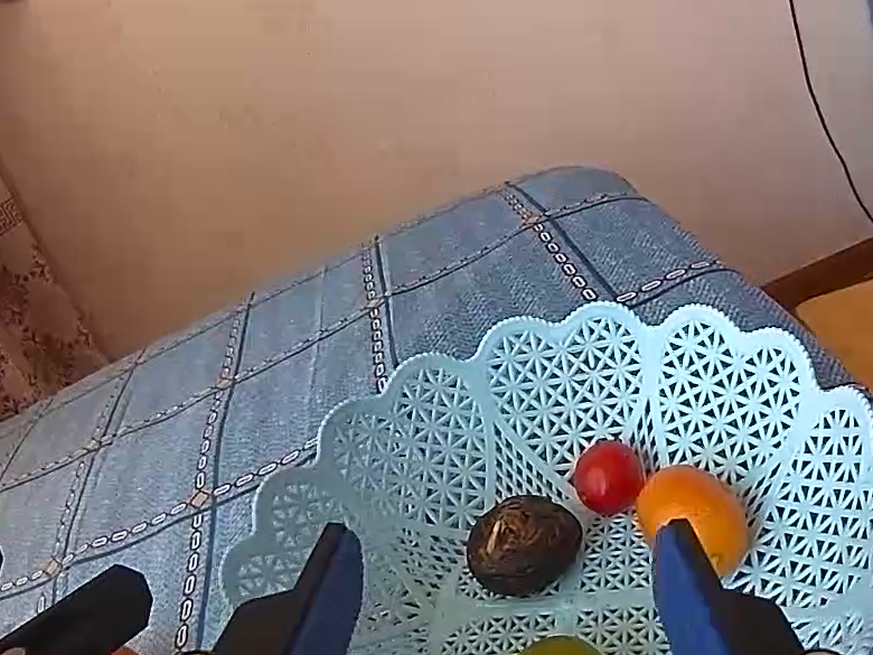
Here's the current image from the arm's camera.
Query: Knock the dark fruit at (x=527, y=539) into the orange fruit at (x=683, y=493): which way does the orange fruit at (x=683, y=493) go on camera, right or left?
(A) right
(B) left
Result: (A) right
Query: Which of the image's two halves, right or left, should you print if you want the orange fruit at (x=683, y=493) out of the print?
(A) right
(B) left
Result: (B) left
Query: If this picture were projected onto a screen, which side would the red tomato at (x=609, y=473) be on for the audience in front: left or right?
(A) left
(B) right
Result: (B) right
